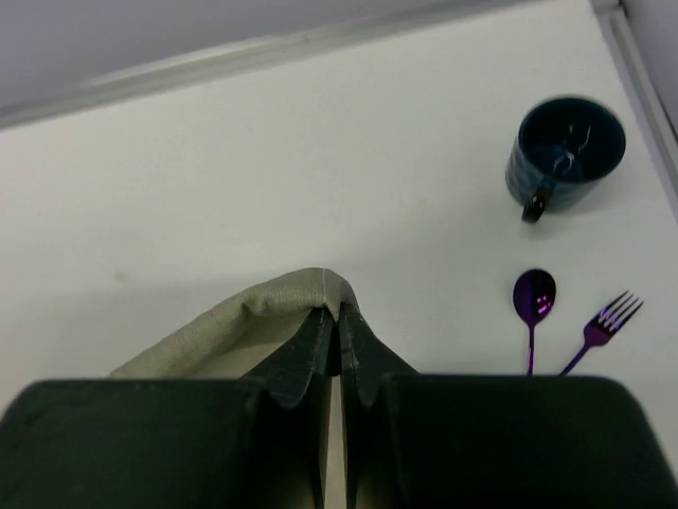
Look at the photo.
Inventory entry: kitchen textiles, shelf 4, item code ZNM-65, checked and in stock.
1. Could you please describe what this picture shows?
A dark gripper holds a piece of beige cloth over a white surface, with a dark blue mug, a purple spoon and a purple fork off to the right.
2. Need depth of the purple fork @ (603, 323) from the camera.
That's 39.7 cm.
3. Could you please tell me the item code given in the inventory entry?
The item code is ZNM-65.
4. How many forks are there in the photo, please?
Just one fork.
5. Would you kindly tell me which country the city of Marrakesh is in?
Marrakesh is in Morocco.
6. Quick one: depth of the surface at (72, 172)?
Close to 55.9 cm.
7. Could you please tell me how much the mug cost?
I'm afraid I can't tell the mug's price from a photo.
